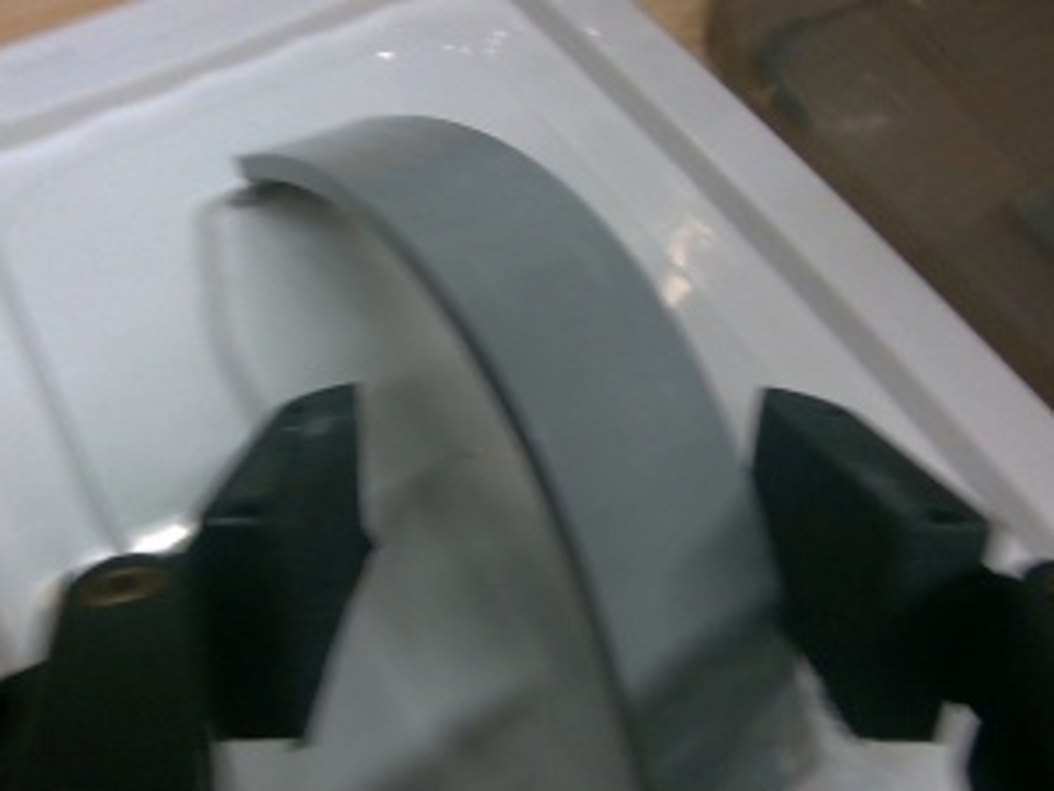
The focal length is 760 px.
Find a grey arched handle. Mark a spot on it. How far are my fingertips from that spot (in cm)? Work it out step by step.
Where the fingertips would meet: at (551, 471), depth ≈ 11.4 cm
Grey arched handle: at (527, 267), depth ≈ 8.2 cm
Forward = object depth − fingertip depth = 8.2 − 11.4 = -3.2 cm
Right of the fingertips ≈ -0.5 cm
Down from the fingertips ≈ -2.4 cm
Distance = √(forward² + right² + down²) = √((-3.2)² + (-0.5)² + (-2.4)²) = 4.0 cm
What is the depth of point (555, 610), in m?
0.116
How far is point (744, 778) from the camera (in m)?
0.093
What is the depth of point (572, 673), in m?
0.111
